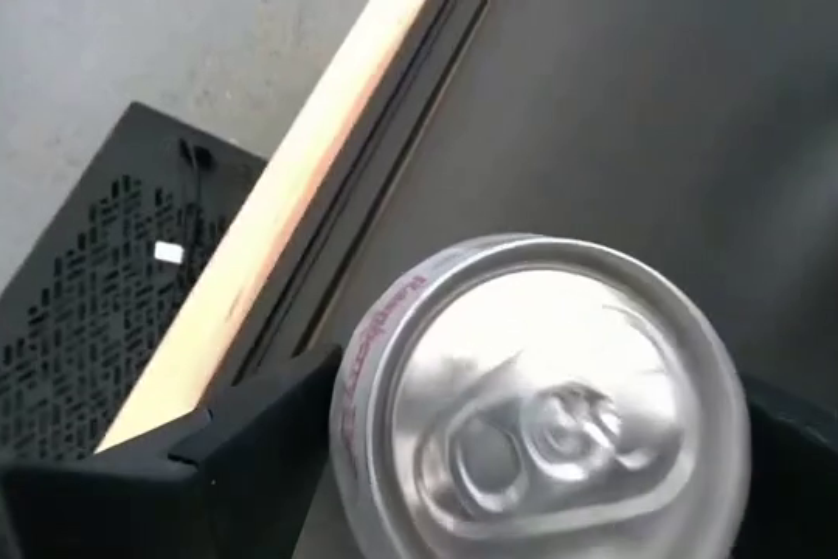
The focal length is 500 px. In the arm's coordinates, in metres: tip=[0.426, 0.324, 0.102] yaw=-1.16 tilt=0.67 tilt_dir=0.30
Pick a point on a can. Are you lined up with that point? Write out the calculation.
Can: pixel (540, 424)
Spot straight below the gripper: (504, 372)
Gap right in the picture ≈ -0.001 m
Gap up in the picture ≈ -0.013 m
Picture right, in the arm's axes = (cos(yaw), sin(yaw)) = (cos(-1.16), sin(-1.16)) = (0.399, -0.917)
Picture up, in the arm's axes = (-sin(yaw), cos(yaw)) = (0.917, 0.399)
Move = gap right × picture right + gap up × picture up = -0.001 × (0.399, -0.917) + (-0.013) × (0.917, 0.399) = (-0.012, -0.004) m
New position = tip + move = (0.426, 0.324) + (-0.012, -0.004) = (0.414, 0.320) m
Distance to move = √((-0.012)² + (-0.004)²) = 0.013 m
Lined up (within 0.02 m)? 0.013 < 0.02, so yes
